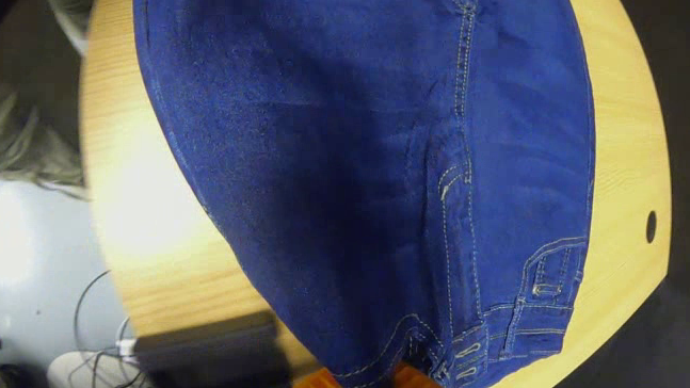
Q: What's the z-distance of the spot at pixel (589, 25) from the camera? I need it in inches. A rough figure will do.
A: 12 in or so.
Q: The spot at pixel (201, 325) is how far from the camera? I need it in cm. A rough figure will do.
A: About 16 cm.
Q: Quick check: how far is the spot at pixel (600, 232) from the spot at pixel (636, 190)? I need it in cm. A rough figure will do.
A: I'd say 13 cm.
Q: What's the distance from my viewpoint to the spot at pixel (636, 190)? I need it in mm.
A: The spot at pixel (636, 190) sits about 337 mm away.
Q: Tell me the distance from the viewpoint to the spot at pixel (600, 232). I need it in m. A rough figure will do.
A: 0.30 m.
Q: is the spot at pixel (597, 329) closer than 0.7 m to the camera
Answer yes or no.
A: Yes.
